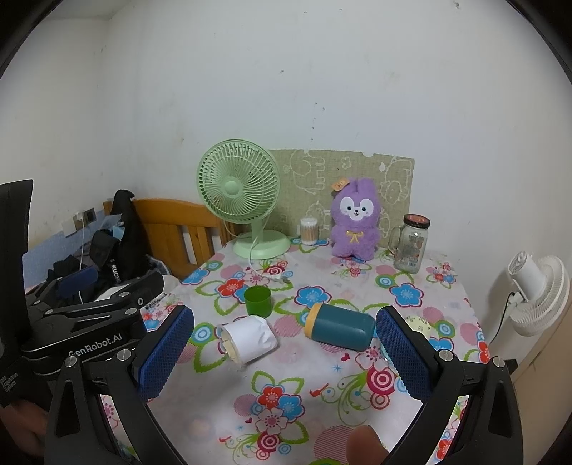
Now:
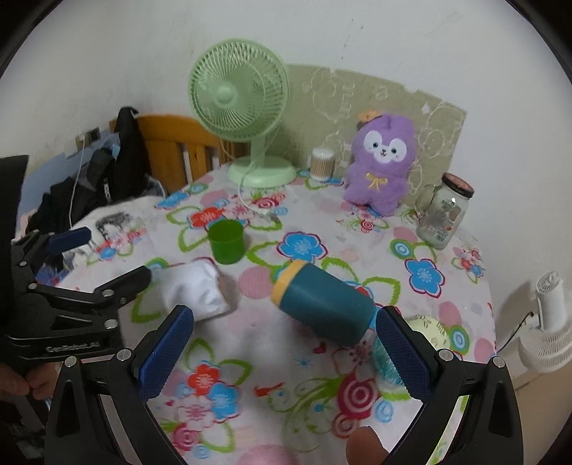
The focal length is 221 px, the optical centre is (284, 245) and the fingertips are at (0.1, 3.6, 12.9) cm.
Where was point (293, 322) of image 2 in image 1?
[322, 345]
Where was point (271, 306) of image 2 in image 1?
[303, 338]
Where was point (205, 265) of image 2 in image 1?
[255, 317]
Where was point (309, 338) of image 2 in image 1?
[336, 353]
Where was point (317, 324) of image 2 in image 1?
[339, 342]
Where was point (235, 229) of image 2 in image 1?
[265, 291]
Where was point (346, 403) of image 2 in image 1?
[375, 386]
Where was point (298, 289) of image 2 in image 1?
[322, 321]
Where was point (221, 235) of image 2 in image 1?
[256, 297]
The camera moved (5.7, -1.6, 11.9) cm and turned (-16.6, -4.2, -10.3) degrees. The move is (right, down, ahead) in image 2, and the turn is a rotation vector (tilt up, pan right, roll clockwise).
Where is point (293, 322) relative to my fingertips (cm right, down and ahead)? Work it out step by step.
Same point in image 1: (322, 345)
Lens distortion: too large to triangulate
Depth by eye ≈ 25.5 cm
Right of the camera ≈ 1.1 cm
Down from the camera ≈ 9.3 cm
Offset = (right, down, depth) - fingertips = (1.1, 9.3, 25.5) - (0.1, 3.6, 12.9) = (1.0, 5.7, 12.6) cm
Between the fingers? no
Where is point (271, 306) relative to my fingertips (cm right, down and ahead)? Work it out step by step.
Same point in image 1: (303, 338)
Lens distortion: small
With the camera's turn undone = (303, 338) rotated by (16.6, 4.2, 10.3) degrees = (307, 273)
Shift in x = 307 - 271 = 36 px
Pixels from centre = 307 - 284 = 23 px
Depth = (focal length * move right - pixels from centre * move ahead) / shift = (221 * 5.7 - 23 * 11.9) / 36 = (1259.7 - 273.7) / 36 = 986 / 36 = 27.4 cm
Right of the camera ≈ -1.7 cm
Down from the camera ≈ 7.8 cm
Offset = (right, down, depth) - fingertips = (-1.7, 7.8, 27.4) - (0.1, 3.6, 12.9) = (-1.8, 4.2, 14.5) cm
Between the fingers? no
